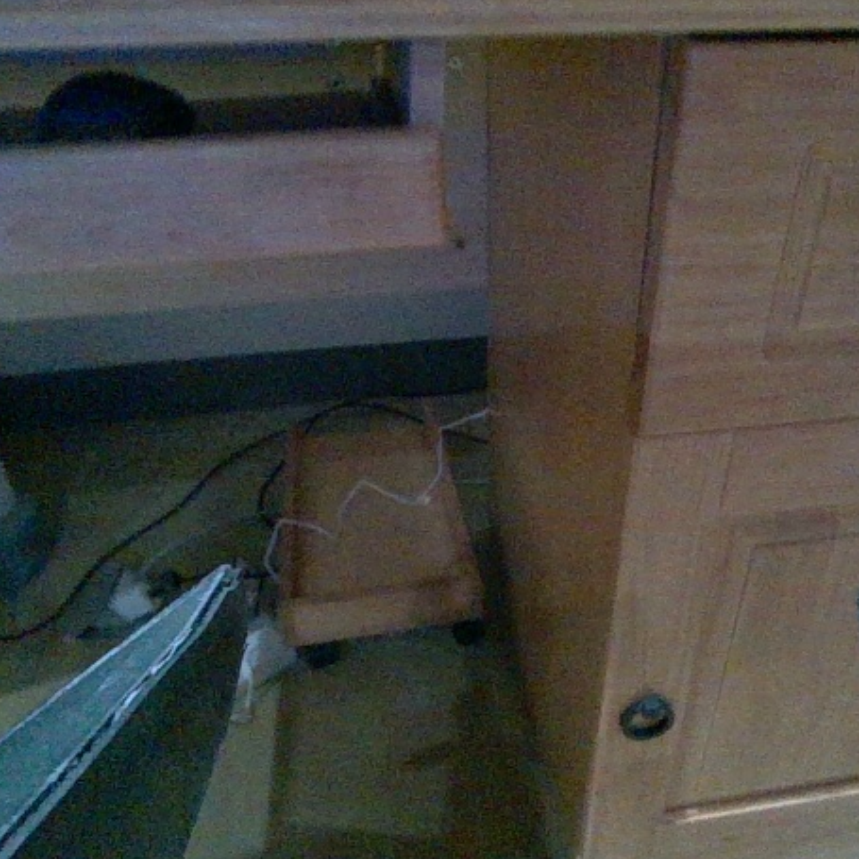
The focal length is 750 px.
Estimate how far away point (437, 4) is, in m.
0.254
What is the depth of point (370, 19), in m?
0.254
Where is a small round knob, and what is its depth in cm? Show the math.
Position in the image: (644, 718)
Edges: (627, 737), (665, 699)
Size in pixels = √((665 - 627)² + (737 - 699)²) = 54 px
Physical size ≈ 4.2 cm
Depth = focal length · physical size / size in pixels = 750 · 4.2 / 54 = 58.3 cm
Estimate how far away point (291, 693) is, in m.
0.923
